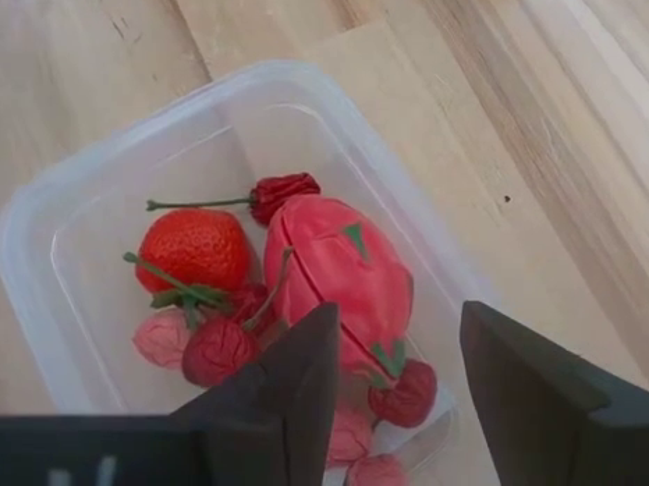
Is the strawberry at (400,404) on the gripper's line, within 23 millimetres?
No

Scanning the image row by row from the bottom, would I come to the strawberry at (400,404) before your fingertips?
Yes

